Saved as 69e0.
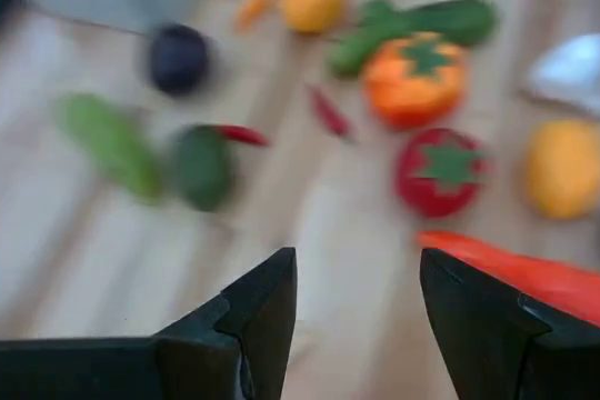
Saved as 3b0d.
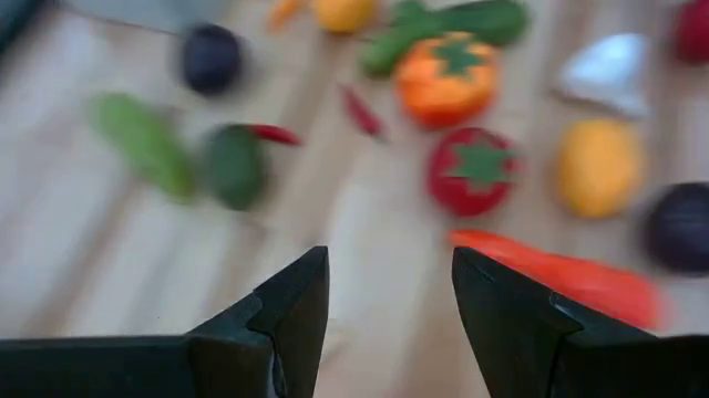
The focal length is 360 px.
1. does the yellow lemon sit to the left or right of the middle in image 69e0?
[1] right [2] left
[1] right
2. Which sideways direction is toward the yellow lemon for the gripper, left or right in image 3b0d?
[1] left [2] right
[2] right
